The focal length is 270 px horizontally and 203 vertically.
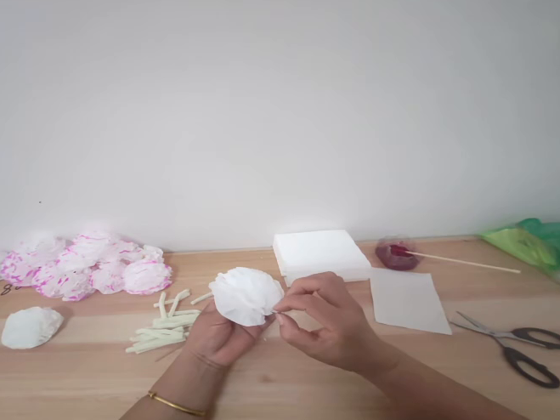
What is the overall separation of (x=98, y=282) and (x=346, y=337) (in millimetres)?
406

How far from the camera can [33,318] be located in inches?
13.18

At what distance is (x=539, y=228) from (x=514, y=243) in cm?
4.7

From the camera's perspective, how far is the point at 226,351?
30.6cm

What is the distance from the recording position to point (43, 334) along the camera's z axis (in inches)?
13.28

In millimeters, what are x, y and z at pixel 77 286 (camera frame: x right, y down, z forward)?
(-354, 179, 400)

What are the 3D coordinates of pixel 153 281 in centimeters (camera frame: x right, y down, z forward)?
(-21.5, 16.1, 41.8)

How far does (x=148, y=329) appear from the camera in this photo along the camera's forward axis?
0.365 metres

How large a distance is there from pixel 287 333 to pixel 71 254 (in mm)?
393

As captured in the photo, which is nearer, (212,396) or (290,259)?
(212,396)

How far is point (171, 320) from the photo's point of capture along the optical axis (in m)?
0.381

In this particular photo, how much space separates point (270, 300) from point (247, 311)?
0.034m

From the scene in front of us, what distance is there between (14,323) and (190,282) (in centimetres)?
28.3

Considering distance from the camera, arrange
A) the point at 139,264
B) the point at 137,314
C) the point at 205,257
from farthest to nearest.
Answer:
the point at 205,257, the point at 139,264, the point at 137,314

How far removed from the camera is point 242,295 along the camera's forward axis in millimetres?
303

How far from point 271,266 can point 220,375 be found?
0.803 feet

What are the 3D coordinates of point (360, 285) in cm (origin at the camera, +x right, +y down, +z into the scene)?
(12.7, 16.8, 48.7)

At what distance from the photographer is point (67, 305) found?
399 millimetres

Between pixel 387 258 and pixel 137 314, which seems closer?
pixel 137 314

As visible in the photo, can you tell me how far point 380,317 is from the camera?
43.5cm

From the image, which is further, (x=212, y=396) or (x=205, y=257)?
(x=205, y=257)

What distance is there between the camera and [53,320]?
0.351m

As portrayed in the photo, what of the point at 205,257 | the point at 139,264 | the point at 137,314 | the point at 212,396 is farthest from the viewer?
the point at 205,257
